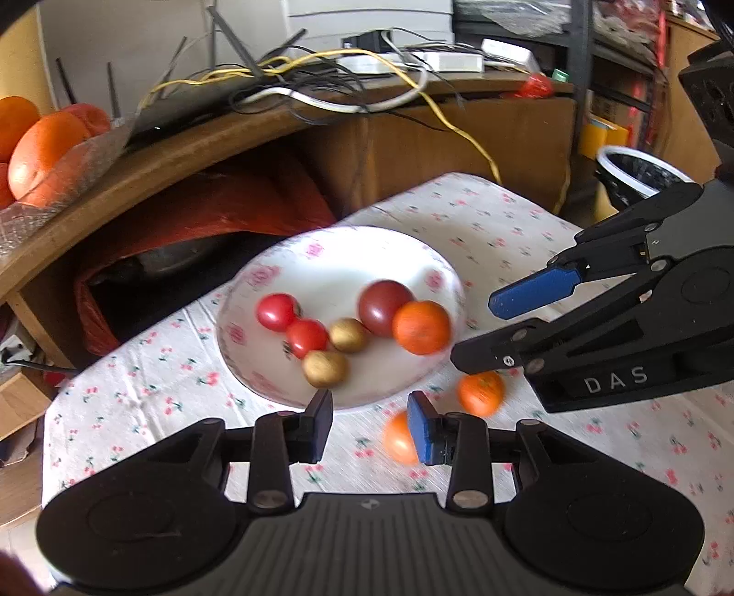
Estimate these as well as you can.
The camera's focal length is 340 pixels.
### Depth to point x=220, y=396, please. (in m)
0.226

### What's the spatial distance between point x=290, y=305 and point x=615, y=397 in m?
0.210

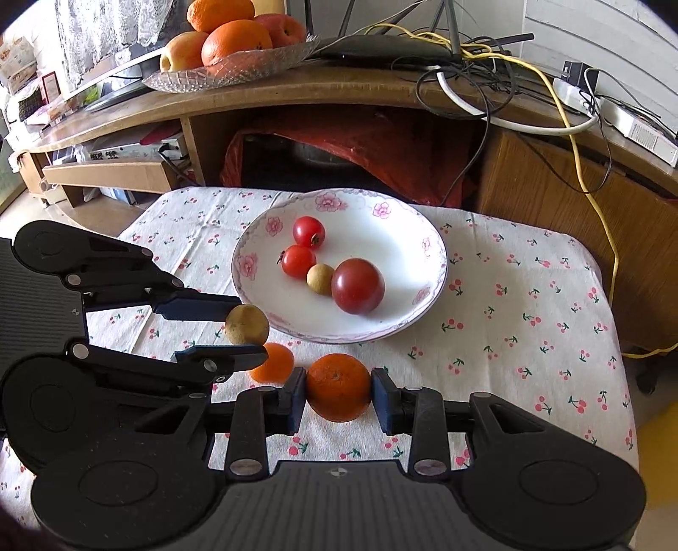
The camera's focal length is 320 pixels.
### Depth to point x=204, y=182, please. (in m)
0.430

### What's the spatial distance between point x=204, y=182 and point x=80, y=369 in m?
0.418

